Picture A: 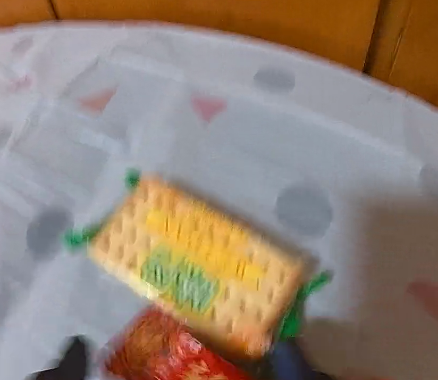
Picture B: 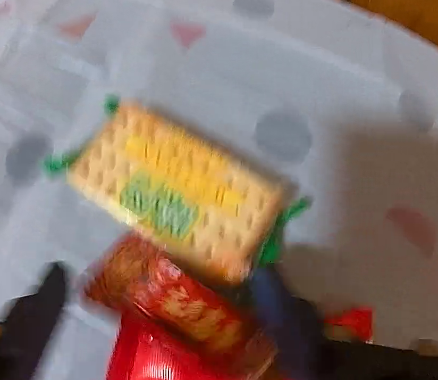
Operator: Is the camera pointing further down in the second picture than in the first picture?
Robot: yes
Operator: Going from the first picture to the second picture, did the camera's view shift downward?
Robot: yes
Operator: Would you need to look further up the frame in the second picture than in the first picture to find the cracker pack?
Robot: yes
